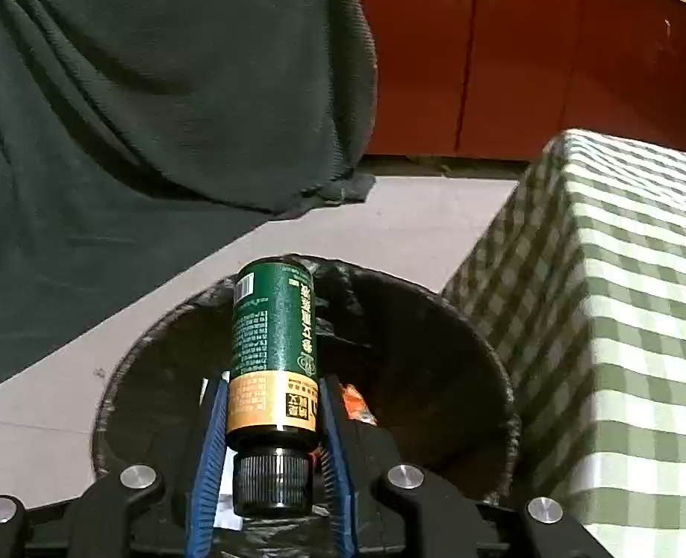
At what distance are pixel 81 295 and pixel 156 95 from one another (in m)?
0.544

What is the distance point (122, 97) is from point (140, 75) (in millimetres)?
78

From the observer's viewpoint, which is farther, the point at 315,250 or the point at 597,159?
the point at 315,250

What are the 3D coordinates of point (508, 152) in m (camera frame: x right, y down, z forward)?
(0.522, -0.386, 1.330)

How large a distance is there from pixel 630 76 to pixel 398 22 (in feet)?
2.513

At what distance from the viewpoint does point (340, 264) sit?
12.15 inches

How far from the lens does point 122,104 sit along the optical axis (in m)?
1.039

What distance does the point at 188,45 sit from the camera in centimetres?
99.1

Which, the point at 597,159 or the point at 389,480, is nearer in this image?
the point at 389,480

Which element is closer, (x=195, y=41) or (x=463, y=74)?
(x=195, y=41)

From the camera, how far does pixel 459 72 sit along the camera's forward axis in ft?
3.754

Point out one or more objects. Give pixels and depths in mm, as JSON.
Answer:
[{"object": "dark cloth", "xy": [66, 131], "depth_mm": 1042}, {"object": "green bottle", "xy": [275, 347], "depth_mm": 114}, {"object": "black-lined trash bin", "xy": [453, 384], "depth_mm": 272}]

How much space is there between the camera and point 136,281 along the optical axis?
101.3 centimetres

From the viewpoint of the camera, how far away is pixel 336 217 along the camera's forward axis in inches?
48.35

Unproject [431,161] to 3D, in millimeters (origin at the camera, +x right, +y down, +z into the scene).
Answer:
(291, -374, 1441)

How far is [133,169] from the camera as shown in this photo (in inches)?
45.18

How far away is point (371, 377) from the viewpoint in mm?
325

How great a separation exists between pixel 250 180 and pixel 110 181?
399mm
